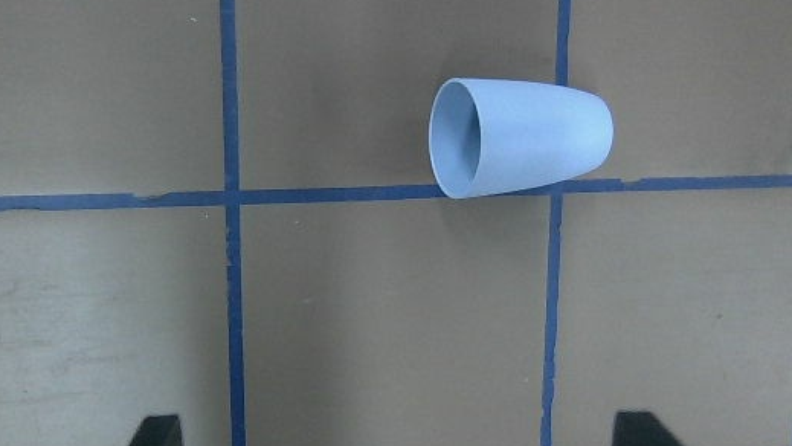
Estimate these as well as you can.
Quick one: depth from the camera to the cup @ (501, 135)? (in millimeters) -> ~433 millimeters
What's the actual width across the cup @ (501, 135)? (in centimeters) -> ~6.8 centimeters
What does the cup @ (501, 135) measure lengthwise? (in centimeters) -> ~12.0 centimeters
